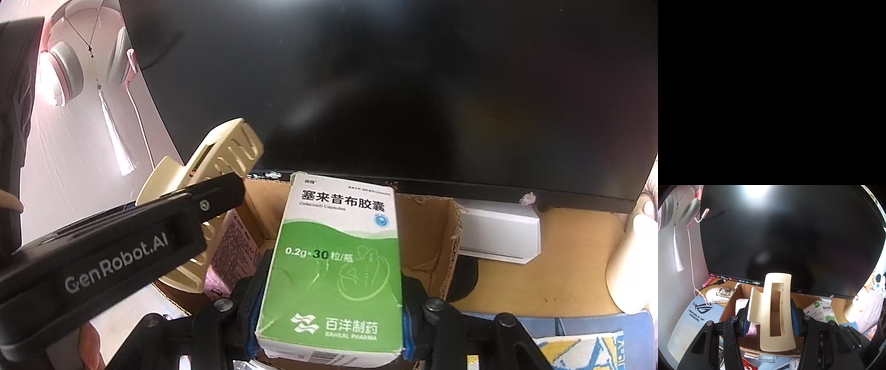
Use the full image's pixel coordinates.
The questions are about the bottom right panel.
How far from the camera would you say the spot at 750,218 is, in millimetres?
141 millimetres
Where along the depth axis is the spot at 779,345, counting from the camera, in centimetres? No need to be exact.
7 centimetres
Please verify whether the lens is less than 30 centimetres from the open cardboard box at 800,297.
yes
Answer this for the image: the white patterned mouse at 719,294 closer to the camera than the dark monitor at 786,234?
no
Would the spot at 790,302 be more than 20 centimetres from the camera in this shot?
no
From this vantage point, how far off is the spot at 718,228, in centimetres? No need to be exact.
15 centimetres
